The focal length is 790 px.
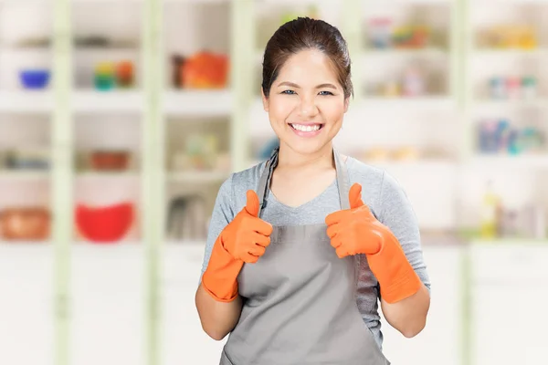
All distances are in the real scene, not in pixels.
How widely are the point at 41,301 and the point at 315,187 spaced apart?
2678mm

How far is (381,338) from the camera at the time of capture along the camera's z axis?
1433 millimetres

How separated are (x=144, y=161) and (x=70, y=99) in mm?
460

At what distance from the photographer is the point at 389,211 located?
4.58ft

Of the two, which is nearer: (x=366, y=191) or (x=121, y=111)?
(x=366, y=191)

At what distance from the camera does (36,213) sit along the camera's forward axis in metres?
3.90

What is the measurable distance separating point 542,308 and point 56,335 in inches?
91.3

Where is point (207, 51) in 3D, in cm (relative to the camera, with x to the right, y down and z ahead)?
(-33, -65, 393)

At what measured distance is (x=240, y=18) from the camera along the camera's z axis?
374cm

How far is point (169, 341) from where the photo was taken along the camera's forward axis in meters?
3.75

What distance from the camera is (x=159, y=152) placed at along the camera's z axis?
12.4 feet

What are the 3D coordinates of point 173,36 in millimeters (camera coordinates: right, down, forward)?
(-513, -740, 4039)

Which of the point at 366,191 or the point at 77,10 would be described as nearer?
the point at 366,191

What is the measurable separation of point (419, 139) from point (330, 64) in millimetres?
2945

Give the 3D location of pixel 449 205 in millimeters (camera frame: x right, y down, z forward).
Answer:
(942, 125, 4258)

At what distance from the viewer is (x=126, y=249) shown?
3.76 meters

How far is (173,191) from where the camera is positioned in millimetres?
3949

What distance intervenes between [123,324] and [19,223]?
2.29 feet

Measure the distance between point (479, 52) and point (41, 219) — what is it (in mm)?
2311

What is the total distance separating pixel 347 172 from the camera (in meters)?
1.43

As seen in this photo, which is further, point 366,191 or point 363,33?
point 363,33
